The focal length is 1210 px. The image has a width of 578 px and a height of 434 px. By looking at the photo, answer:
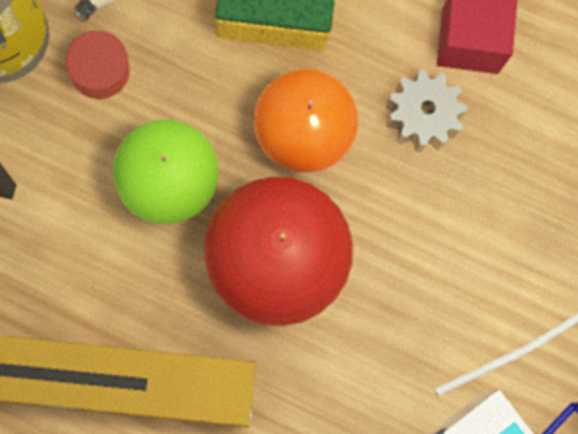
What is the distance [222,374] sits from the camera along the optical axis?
0.661 metres

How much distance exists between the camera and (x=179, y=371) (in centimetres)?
66.0

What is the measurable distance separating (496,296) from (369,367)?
8.7 centimetres

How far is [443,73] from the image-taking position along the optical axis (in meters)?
0.726

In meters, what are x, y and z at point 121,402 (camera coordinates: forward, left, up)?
(0.655, 0.091, -0.100)

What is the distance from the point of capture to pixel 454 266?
0.725 metres

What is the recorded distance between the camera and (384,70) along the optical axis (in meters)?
0.745

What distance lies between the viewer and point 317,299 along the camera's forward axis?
65.5 cm

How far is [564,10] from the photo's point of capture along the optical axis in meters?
0.759

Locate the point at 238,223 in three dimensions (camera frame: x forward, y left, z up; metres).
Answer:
(0.649, 0.027, -0.003)

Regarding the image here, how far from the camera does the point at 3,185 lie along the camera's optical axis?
56.0cm

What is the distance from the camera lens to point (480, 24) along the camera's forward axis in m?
0.713

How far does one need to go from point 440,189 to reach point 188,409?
205mm

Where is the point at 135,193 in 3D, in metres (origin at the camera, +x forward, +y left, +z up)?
(0.673, 0.086, 0.013)
